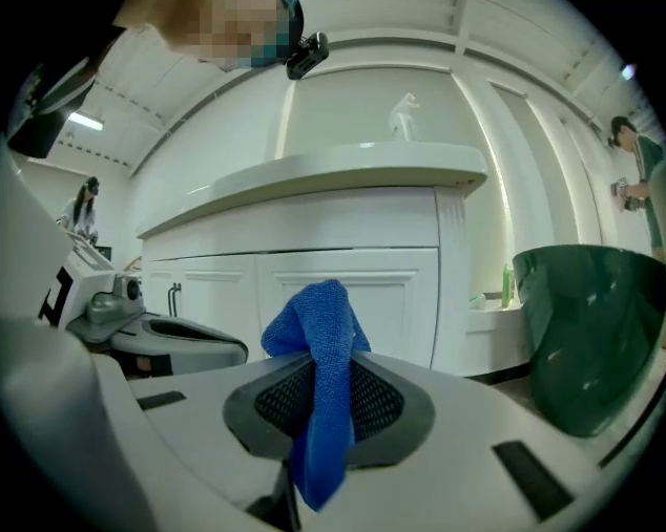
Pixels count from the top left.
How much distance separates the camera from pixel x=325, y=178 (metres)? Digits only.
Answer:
0.214
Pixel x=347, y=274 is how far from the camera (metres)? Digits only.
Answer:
0.231
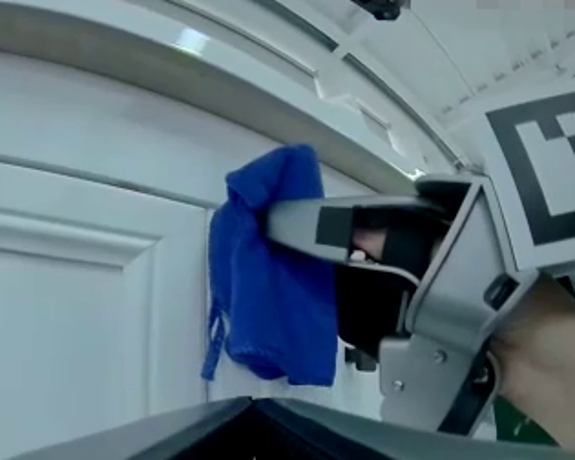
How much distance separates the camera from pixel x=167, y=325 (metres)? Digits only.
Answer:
0.138
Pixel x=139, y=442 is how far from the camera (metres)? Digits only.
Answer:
0.055
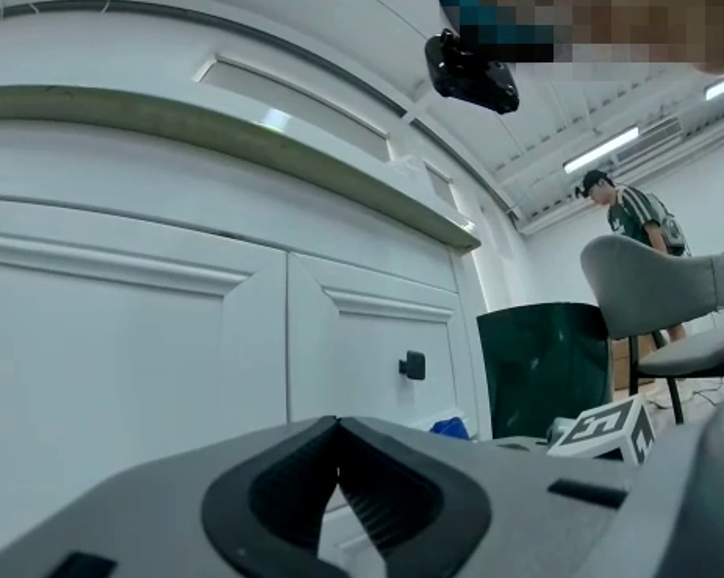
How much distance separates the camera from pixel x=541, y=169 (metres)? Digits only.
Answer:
2.828
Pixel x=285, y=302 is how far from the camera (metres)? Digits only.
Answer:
0.186
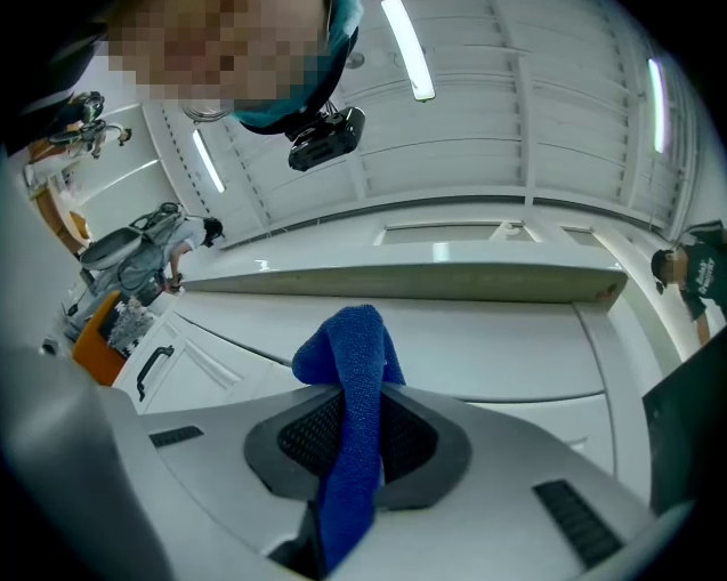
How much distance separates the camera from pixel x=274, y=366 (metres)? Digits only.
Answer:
0.152
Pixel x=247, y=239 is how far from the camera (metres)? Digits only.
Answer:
3.096
